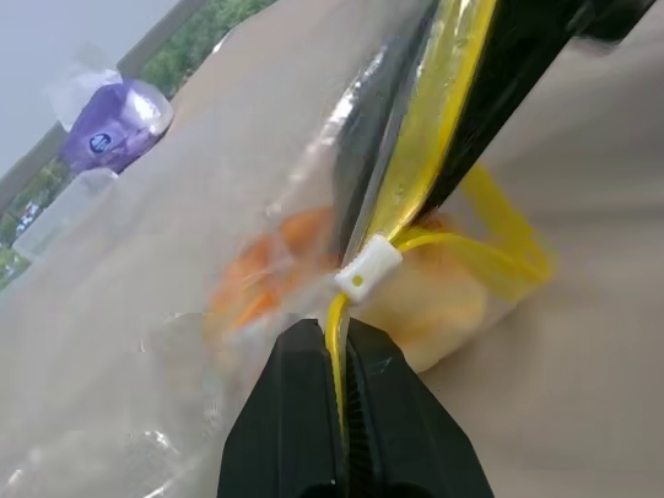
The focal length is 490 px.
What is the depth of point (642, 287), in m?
0.121
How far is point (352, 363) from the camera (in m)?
0.077
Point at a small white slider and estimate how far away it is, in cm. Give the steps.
Position in the image: (377, 259)
Edge pixels: (344, 291), (391, 245)
Size in the image = √((391 - 344)² + (291 - 245)²) = 66 px
True size ≈ 1.2 cm
Depth = focal length × true size / size in the image = 490 × 1.2 / 66 = 8.9 cm
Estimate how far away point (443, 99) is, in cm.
9.0
